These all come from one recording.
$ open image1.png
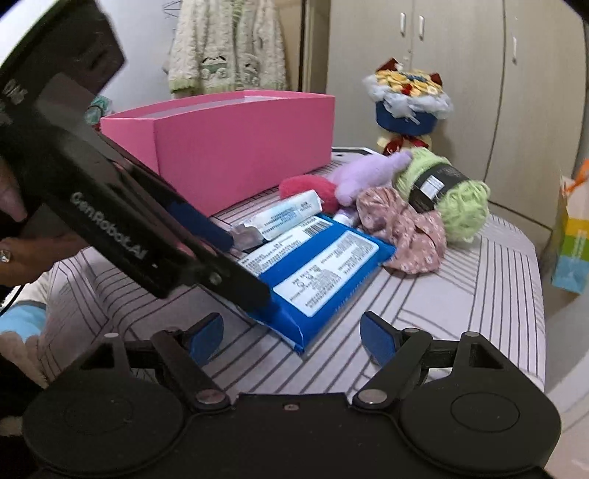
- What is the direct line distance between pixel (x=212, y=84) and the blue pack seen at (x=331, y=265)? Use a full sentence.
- As the crow flies, pixel (x=212, y=84) to the blue pack seen at (x=331, y=265) is 1105 millimeters.
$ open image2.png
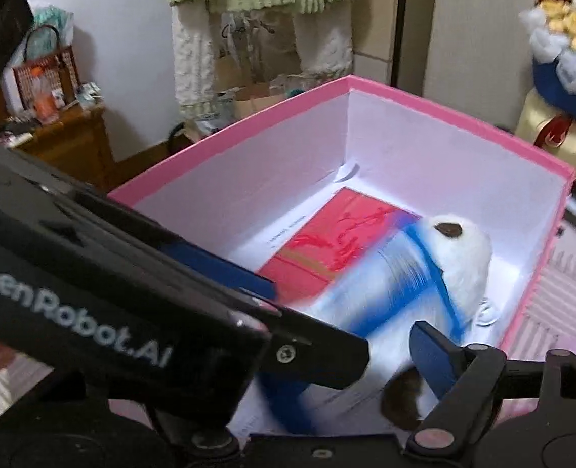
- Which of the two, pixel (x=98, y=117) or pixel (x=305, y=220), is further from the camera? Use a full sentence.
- In terms of distance to the camera, between pixel (x=98, y=117) and pixel (x=305, y=220) the larger belongs to pixel (x=98, y=117).
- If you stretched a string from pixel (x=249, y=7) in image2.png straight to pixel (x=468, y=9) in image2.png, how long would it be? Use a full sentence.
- A string stretched from pixel (x=249, y=7) in image2.png to pixel (x=468, y=9) in image2.png would measure 534 millimeters.
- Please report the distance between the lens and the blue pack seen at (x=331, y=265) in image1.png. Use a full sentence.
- The depth at the blue pack seen at (x=331, y=265) in image1.png is 186 millimeters.
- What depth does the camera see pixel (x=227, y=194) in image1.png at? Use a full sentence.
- From where the picture was taken, pixel (x=227, y=194) in image1.png is about 276 millimeters away.
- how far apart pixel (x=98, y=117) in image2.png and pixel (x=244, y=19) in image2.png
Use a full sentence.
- A straight line from pixel (x=98, y=117) in image2.png to pixel (x=244, y=19) in image2.png would be 715 millimeters long.
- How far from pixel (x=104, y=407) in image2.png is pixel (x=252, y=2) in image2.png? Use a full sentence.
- A string stretched from pixel (x=252, y=2) in image2.png to pixel (x=104, y=407) in image2.png would measure 955 millimeters.
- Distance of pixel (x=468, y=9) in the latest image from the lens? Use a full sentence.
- The z-distance from the camera to pixel (x=468, y=9) in the latest image is 714 millimeters.
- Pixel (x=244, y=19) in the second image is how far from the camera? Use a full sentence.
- Pixel (x=244, y=19) in the second image is at a depth of 1325 millimeters.
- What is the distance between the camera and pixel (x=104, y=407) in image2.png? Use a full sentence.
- Measured from the camera, pixel (x=104, y=407) in image2.png is 63 millimeters away.
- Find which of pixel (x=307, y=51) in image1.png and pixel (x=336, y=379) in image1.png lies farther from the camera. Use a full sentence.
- Ranking pixel (x=307, y=51) in image1.png and pixel (x=336, y=379) in image1.png by depth, the farther comes out as pixel (x=307, y=51) in image1.png.
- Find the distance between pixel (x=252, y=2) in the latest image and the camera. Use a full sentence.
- Pixel (x=252, y=2) in the latest image sits 801 millimeters from the camera.
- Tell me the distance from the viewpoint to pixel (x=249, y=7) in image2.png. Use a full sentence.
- Pixel (x=249, y=7) in image2.png is at a depth of 807 millimeters.
